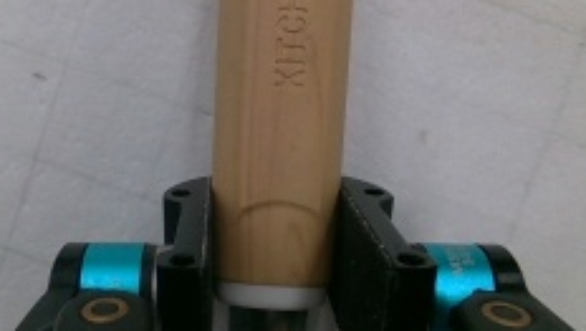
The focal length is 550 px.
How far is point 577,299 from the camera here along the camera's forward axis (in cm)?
11.5

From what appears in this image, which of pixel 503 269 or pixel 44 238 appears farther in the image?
pixel 44 238

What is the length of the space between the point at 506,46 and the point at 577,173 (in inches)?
1.12

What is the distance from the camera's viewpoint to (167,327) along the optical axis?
0.231 ft

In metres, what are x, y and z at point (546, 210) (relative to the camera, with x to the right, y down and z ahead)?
(0.049, 0.009, 0.115)

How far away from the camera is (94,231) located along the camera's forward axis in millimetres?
105

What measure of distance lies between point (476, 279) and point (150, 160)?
63mm

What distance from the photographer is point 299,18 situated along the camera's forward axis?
8.2 centimetres

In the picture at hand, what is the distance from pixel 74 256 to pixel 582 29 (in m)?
0.103

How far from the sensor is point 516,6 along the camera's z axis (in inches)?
4.50

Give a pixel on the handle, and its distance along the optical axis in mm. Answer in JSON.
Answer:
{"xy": [286, 56], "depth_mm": 81}

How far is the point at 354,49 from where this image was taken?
0.364ft

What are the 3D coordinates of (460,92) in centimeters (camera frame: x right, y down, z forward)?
(3.2, -1.4, 11.3)

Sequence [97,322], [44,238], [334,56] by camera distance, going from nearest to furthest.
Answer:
1. [97,322]
2. [334,56]
3. [44,238]

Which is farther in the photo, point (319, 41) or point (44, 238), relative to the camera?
point (44, 238)

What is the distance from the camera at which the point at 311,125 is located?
82 mm

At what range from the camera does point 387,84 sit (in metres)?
0.112

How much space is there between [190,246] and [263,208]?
0.014m
